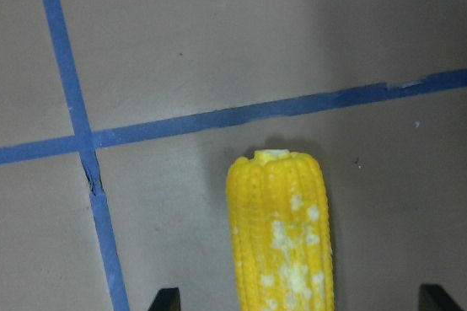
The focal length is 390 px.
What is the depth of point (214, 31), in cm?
21.6
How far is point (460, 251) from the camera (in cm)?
22.8
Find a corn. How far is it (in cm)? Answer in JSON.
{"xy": [276, 191], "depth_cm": 18.5}
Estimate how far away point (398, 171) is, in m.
0.223
